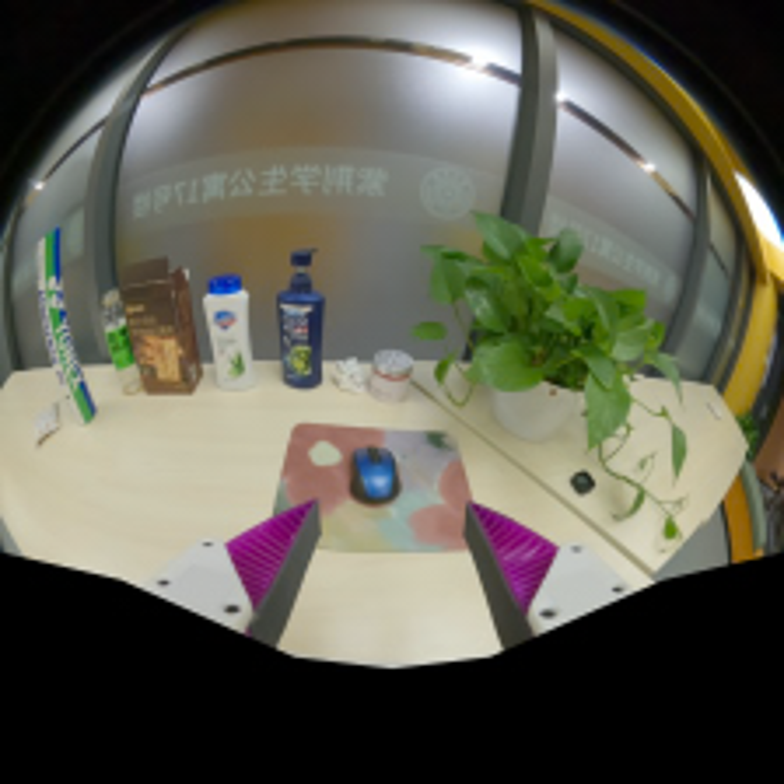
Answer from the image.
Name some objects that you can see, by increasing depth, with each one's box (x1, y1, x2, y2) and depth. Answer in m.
brown box: [119, 259, 203, 396]; 0.357 m
floral mouse pad: [273, 424, 469, 553]; 0.360 m
blue computer mouse: [350, 448, 399, 504]; 0.365 m
small black object: [570, 472, 595, 494]; 0.410 m
white bottle with blue cap: [203, 273, 256, 388]; 0.416 m
green potted plant: [424, 214, 686, 539]; 0.416 m
dark blue pump bottle: [276, 248, 326, 388]; 0.445 m
small round jar: [368, 350, 413, 402]; 0.502 m
crumpled white tissue: [332, 357, 368, 392]; 0.543 m

